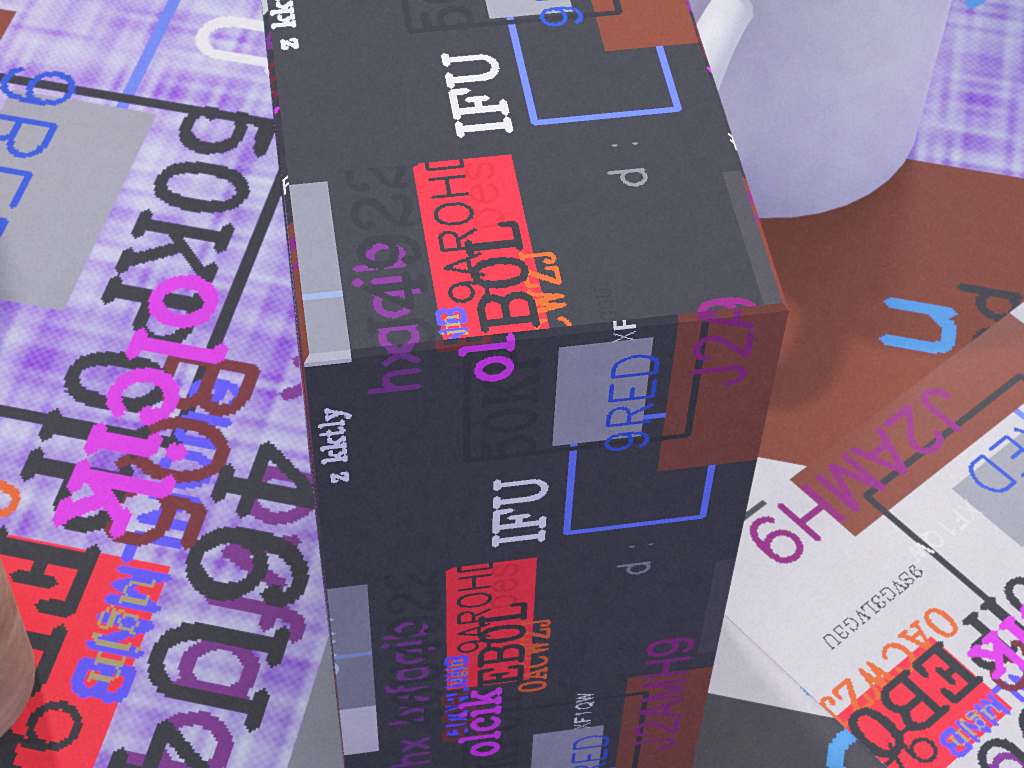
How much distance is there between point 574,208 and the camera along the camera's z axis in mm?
264

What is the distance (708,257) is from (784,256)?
0.701ft

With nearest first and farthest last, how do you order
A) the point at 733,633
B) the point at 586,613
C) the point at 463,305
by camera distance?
the point at 463,305
the point at 586,613
the point at 733,633

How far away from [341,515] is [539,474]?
29 mm

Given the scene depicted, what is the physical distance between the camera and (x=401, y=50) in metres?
0.28

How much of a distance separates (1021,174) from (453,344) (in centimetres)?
28.0

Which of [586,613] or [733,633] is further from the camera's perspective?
[733,633]

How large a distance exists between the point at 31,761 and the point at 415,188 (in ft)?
0.57

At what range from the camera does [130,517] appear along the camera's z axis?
417mm

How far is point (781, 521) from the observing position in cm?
42.0

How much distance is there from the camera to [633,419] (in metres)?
0.27

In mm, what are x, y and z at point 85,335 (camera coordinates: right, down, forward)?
(-100, -11, 448)

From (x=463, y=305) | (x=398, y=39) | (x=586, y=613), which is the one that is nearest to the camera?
(x=463, y=305)

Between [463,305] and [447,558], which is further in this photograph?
[447,558]

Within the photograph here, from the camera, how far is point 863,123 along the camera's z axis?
1.500 feet

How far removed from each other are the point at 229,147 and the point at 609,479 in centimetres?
23.7

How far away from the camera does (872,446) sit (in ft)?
1.42

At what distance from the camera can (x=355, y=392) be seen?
0.833 ft

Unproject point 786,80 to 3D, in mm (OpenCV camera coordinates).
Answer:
(63, -70, 440)

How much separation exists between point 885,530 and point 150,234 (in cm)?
19.1

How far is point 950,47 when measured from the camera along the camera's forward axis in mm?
517

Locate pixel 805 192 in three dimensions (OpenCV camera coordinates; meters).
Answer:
(0.073, -0.047, 0.470)
